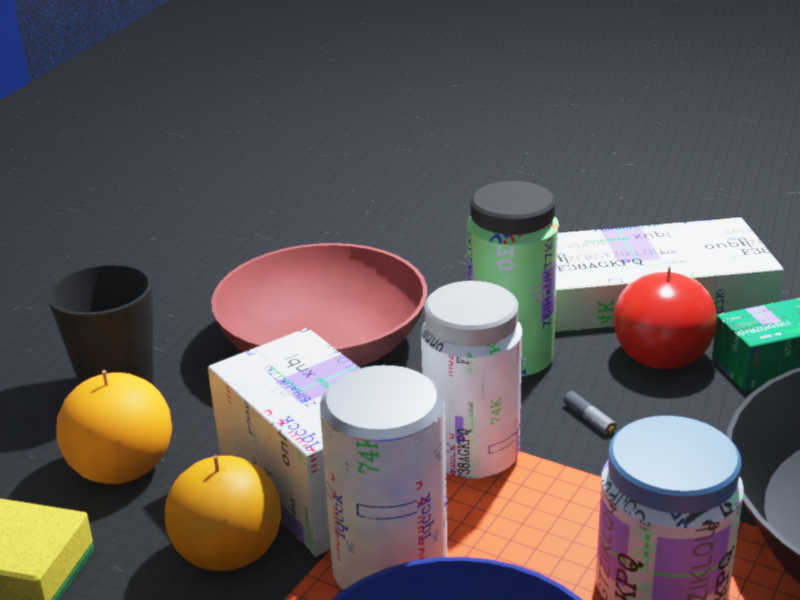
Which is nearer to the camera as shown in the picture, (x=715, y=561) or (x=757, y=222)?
(x=715, y=561)

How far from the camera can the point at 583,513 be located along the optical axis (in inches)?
29.01

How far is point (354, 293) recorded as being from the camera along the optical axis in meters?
0.956

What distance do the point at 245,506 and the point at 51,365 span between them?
295 mm

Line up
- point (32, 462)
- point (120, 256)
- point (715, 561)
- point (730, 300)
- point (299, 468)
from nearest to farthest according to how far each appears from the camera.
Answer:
point (715, 561) < point (299, 468) < point (32, 462) < point (730, 300) < point (120, 256)

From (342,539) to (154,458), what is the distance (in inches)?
6.54

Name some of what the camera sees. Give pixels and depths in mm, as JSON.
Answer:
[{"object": "cup", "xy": [107, 330], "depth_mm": 813}, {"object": "jar", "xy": [668, 512], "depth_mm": 611}]

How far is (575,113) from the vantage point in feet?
4.284

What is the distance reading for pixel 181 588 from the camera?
697 mm

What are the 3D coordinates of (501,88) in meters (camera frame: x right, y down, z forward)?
(0.115, -0.240, 1.379)

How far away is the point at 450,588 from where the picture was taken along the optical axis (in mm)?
632

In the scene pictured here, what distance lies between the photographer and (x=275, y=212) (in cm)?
112.0

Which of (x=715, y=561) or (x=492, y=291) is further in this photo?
(x=492, y=291)

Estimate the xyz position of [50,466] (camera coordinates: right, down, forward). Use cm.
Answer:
(-23.1, 11.0, 80.0)

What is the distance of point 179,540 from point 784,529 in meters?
0.351

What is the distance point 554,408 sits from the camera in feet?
2.748

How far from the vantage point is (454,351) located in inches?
28.30

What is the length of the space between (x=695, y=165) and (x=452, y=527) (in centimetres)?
58.2
